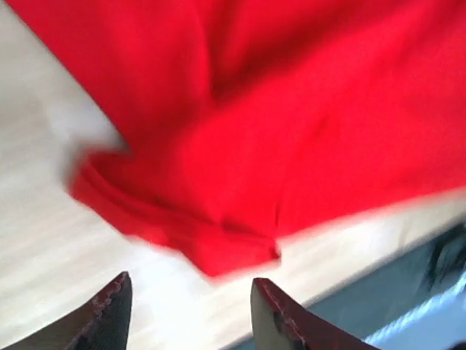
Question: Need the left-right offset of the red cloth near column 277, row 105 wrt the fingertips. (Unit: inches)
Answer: right by 1.8

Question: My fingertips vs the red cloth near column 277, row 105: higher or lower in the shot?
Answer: lower

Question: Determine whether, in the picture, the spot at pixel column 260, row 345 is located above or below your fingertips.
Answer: below

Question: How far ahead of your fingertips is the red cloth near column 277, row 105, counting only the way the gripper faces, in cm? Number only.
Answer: 11.9

